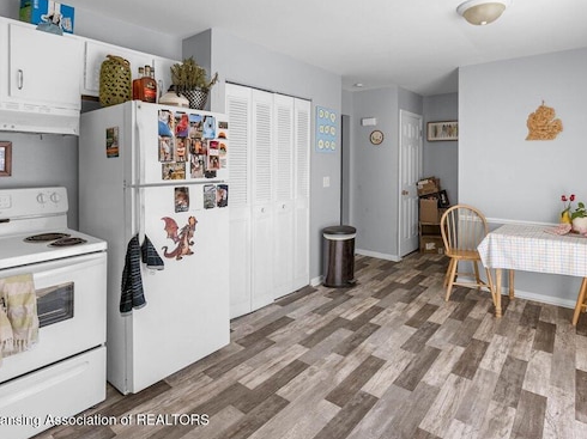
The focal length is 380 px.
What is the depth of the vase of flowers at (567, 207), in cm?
354.1
